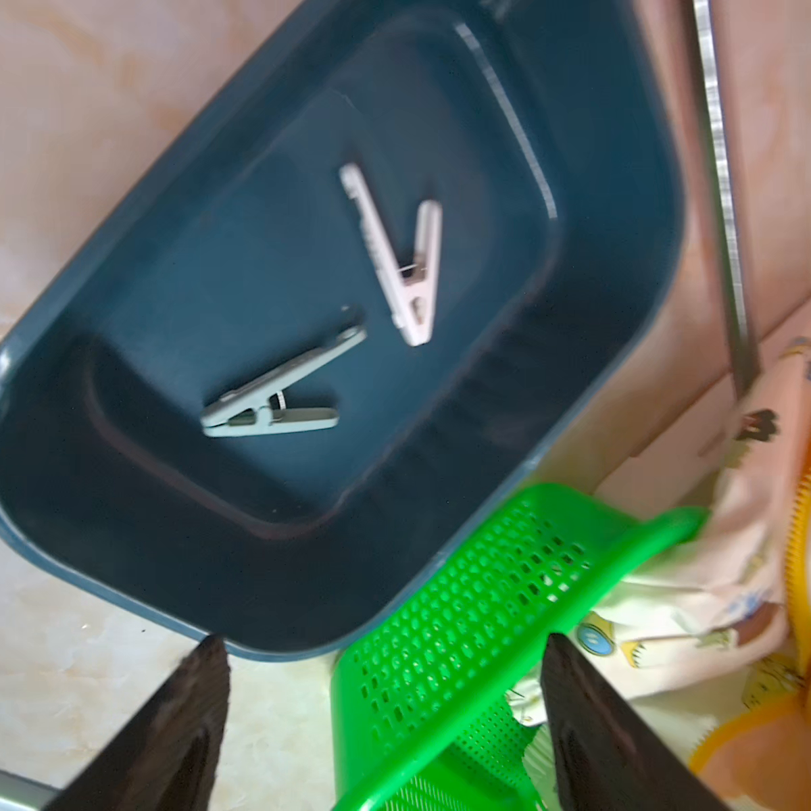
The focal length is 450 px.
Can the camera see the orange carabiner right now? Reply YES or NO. NO.
How far apart are the fingertips and the dark blue bin @ (42, 504)? Give it in metres. It may not be in the frame, in which case answer "not visible". I estimate 0.121 m.
